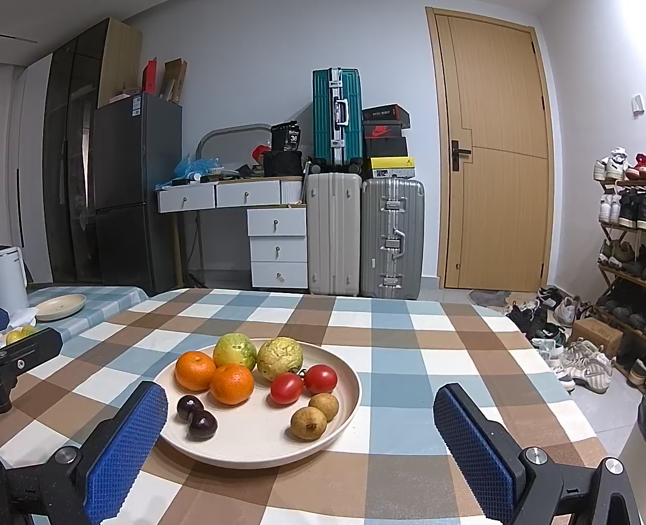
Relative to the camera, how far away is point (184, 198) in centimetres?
195.4

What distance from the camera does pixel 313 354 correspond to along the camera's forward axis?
1.170ft

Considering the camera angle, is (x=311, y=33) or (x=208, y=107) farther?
(x=208, y=107)

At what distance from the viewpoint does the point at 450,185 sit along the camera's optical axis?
2.287 metres

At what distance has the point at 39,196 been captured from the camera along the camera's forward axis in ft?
7.341

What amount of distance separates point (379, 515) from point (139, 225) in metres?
2.336

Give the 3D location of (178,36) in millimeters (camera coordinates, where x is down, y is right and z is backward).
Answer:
(-2150, -1267, -2242)

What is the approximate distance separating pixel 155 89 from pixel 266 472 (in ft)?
10.064

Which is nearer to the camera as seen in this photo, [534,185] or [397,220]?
[397,220]

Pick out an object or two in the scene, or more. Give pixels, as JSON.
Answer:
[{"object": "fruit plate", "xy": [339, 428]}]

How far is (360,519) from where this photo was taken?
0.533ft

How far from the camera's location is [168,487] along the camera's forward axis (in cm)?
17.5

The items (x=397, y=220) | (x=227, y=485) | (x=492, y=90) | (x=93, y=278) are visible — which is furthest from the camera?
(x=93, y=278)

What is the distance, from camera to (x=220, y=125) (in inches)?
93.41

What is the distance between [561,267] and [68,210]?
427.8 centimetres

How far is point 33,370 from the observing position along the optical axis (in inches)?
11.67

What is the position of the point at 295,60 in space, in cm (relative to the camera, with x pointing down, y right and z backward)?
(-161.5, -18.7, -220.5)

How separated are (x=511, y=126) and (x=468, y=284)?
1361 millimetres
